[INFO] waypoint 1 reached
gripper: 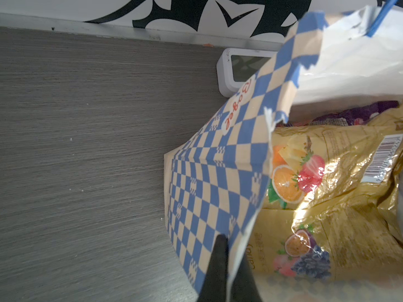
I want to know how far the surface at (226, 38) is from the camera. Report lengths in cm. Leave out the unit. 40.3
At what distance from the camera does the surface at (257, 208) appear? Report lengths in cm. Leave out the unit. 7.1
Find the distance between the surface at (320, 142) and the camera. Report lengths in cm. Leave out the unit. 16.7
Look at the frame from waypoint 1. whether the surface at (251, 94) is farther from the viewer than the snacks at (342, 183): No
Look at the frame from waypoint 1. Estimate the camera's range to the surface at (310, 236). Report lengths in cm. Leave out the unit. 18.4
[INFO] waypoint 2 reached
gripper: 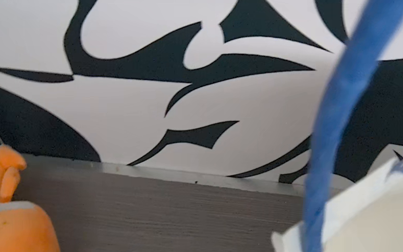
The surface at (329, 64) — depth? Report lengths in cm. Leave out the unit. 38.8
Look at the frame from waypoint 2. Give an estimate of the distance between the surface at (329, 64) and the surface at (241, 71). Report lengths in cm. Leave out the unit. 9.8
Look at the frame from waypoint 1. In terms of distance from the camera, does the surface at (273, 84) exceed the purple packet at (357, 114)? No
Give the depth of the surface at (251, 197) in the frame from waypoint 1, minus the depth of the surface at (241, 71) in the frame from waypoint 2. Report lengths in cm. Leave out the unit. -33.6
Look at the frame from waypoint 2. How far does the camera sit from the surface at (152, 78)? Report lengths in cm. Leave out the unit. 43.5
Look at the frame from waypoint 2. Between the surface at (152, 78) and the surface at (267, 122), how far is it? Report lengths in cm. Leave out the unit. 15.0
